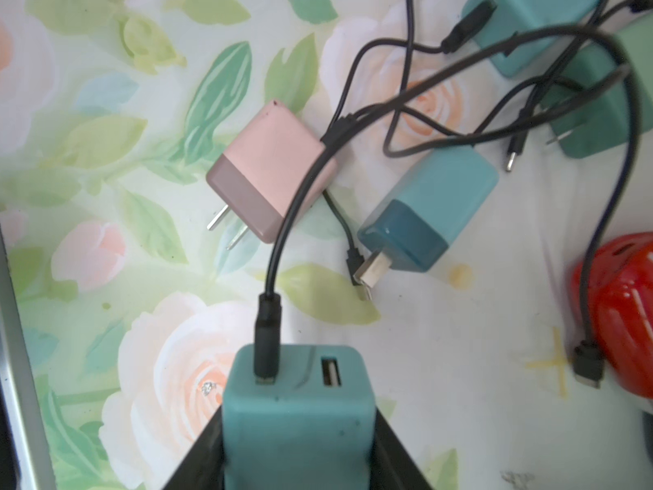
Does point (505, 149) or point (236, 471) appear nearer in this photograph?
point (236, 471)

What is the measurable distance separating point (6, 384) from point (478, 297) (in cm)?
25.4

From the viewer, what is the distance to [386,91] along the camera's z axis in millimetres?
144

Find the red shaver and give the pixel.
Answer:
(645,322)

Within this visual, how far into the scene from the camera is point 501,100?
0.141m

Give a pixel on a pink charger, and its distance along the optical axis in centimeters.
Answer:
(272, 174), 10.9 centimeters

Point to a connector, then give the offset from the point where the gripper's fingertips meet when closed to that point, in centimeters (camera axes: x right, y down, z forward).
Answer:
[589, 369], offset (13.0, -0.1, 4.6)

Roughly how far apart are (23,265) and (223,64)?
14.7cm

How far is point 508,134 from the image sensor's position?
0.129 m

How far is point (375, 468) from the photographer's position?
73 millimetres

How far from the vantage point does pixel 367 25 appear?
14.4cm

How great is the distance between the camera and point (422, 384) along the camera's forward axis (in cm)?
14.4

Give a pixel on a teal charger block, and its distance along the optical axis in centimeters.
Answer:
[295, 424], 6.7 centimeters

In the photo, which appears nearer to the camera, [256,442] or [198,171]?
[256,442]

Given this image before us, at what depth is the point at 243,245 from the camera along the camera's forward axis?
0.455 ft

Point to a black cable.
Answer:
[292,203]

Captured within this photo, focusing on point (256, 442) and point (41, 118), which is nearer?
point (256, 442)

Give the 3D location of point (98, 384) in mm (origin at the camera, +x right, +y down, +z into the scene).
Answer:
(-124, 71, 133)

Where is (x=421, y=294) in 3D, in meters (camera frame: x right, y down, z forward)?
(0.047, 0.024, 0.144)

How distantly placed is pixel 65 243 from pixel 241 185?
11.2cm

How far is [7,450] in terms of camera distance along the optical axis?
0.417 feet

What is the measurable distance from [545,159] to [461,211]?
80mm

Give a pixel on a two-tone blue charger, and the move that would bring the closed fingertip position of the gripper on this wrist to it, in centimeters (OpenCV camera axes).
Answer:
(426, 210), offset (4.4, -6.6, 0.9)
